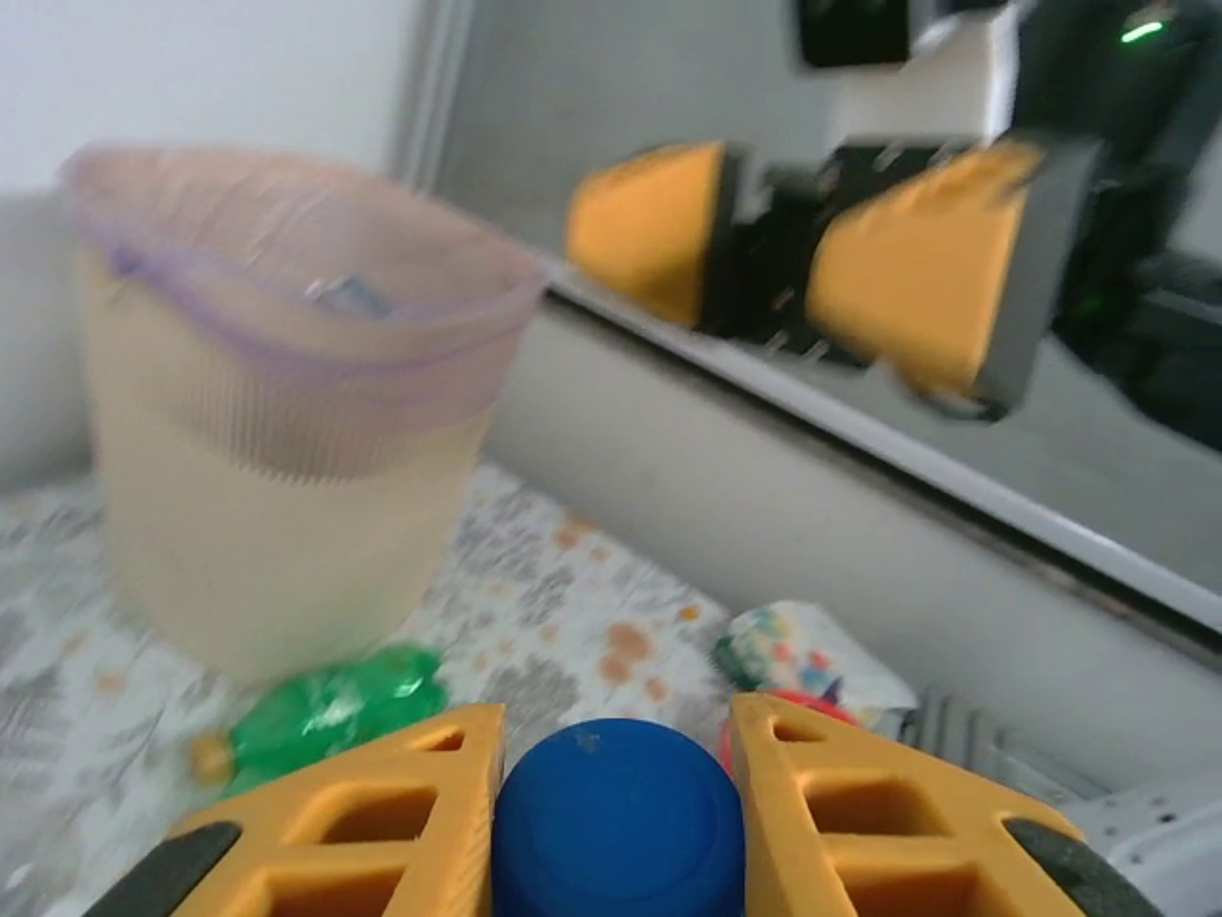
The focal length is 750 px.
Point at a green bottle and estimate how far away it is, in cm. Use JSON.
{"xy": [329, 711], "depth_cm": 46.1}
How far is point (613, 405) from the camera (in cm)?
91.8
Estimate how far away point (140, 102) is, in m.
0.576
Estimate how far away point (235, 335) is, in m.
0.369
